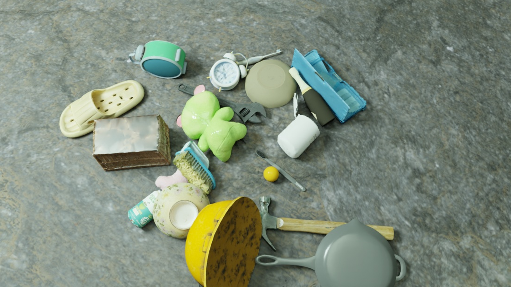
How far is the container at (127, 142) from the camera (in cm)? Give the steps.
Edges: (92, 142), (170, 142)
True size across the line of sight ≈ 20.7 cm
Apparent size = 170 - 92 = 78 px
Focal length ≈ 430 px
Distance = focal length × true size / apparent size = 430 × 20.7 / 78 = 114.1 cm
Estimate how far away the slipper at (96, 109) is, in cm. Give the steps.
Edges: (59, 128), (140, 83)
True size across the line of sight ≈ 26.4 cm
Apparent size = √((140 - 59)² + (128 - 83)²) = 93 px
Distance = focal length × true size / apparent size = 430 × 26.4 / 93 = 122.1 cm
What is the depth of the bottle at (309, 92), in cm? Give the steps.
Edges: (290, 68), (329, 122)
True size across the line of sight ≈ 18.4 cm
Apparent size = √((329 - 290)² + (122 - 68)²) = 67 px
Distance = focal length × true size / apparent size = 430 × 18.4 / 67 = 118.1 cm
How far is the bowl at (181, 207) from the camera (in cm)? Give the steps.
Edges: (193, 185), (161, 231)
True size across the line of sight ≈ 14.1 cm
Apparent size = √((193 - 161)² + (231 - 185)²) = 56 px
Distance = focal length × true size / apparent size = 430 × 14.1 / 56 = 108.3 cm
